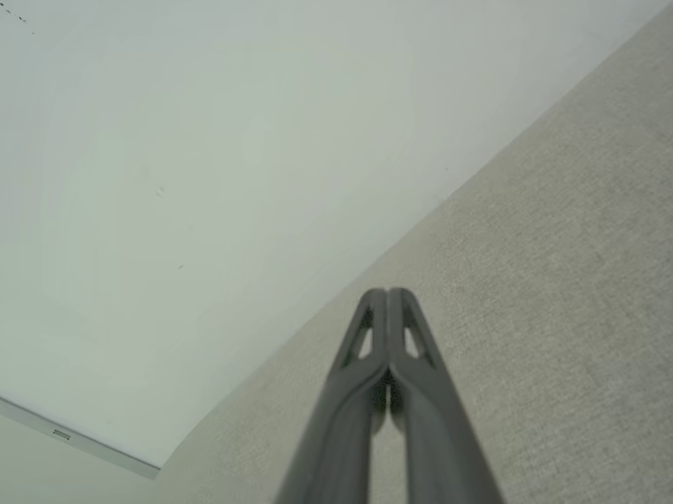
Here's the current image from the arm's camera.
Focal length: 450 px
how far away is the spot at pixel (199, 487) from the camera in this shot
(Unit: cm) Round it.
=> It's 50 cm away.
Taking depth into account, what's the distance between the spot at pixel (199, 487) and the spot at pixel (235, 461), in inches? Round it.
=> I'd say 3 in.
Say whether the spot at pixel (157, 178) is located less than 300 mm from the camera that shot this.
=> no
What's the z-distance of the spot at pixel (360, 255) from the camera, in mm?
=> Depth: 709 mm.
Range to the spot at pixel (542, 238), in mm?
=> That's 272 mm.
